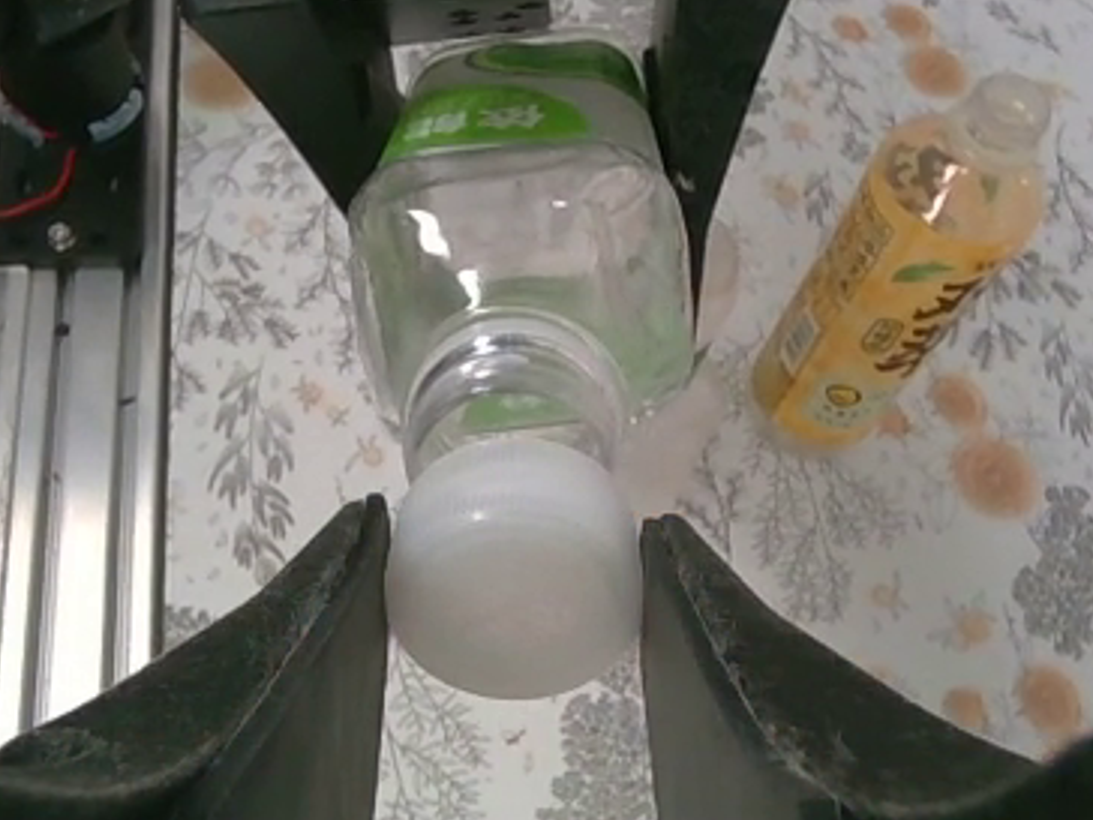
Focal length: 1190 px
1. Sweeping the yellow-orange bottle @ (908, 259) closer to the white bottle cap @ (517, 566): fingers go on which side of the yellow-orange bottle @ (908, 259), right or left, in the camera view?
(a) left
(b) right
(b) right
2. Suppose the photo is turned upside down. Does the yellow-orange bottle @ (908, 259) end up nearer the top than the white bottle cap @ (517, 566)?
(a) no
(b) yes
(a) no
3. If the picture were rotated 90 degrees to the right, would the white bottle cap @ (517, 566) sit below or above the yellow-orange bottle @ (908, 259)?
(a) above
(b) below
(a) above
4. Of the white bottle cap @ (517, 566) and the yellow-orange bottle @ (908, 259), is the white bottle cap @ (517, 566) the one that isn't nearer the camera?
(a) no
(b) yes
(a) no
